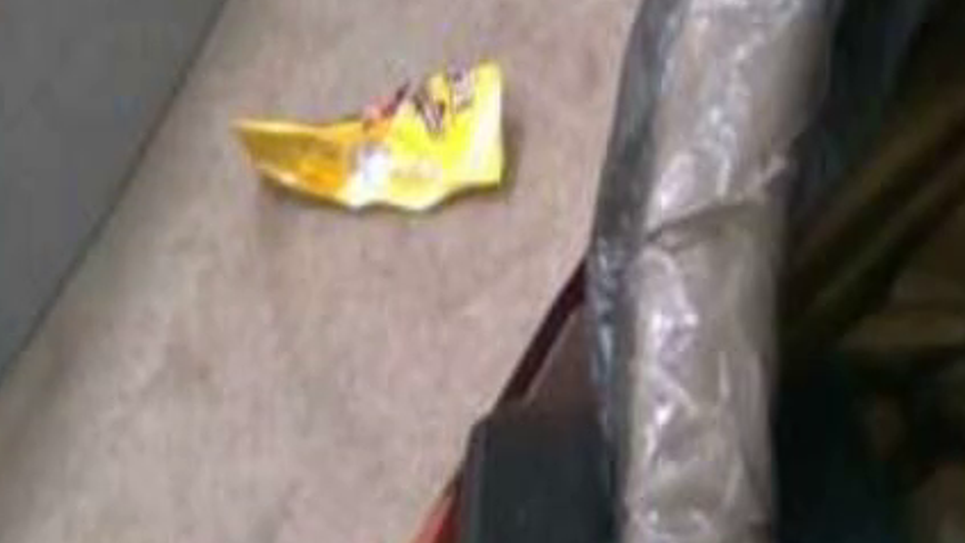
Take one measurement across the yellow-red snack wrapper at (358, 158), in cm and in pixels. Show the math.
True size ~ 17.7 cm
Opposite edges: (273, 179), (499, 125)
Size in pixels = sqrt((499 - 273)**2 + (179 - 125)**2) = 232 px
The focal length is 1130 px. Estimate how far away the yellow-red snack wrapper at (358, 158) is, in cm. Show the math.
Distance = focal length * true size / size in pixels = 1130 * 17.7 / 232 = 86.2 cm
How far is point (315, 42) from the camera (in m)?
0.963
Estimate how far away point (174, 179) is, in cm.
90.5
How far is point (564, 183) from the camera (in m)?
0.834
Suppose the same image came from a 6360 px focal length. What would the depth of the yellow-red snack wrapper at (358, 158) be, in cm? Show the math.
Distance = focal length * true size / size in pixels = 6360 * 17.7 / 232 = 485.2 cm
